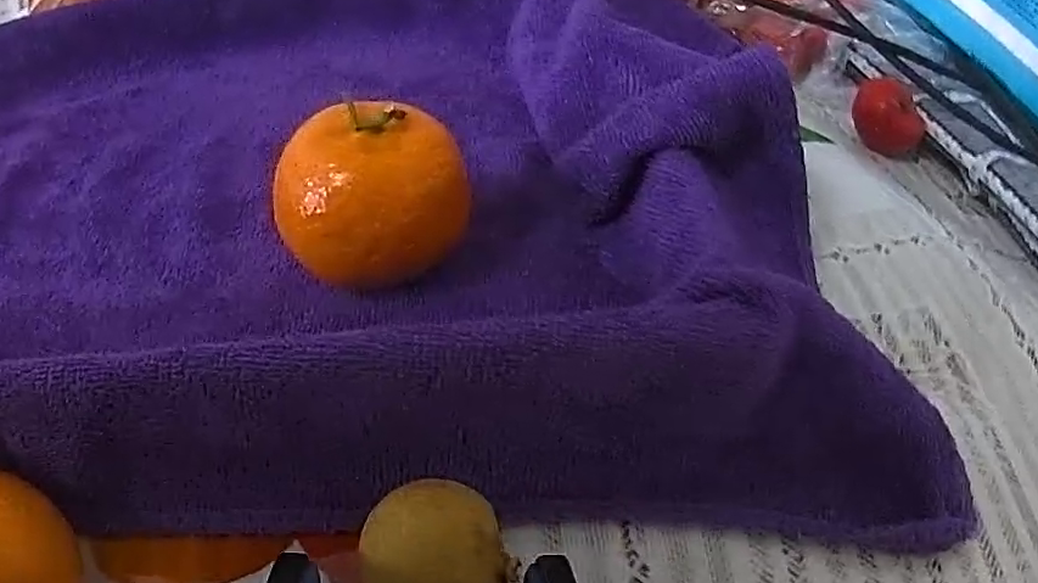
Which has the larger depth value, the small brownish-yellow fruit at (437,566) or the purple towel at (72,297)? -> purple towel
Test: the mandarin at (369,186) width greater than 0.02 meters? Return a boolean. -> true
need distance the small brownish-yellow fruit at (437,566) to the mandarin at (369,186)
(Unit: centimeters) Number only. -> 7.9
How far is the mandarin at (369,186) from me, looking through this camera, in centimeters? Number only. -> 14.9
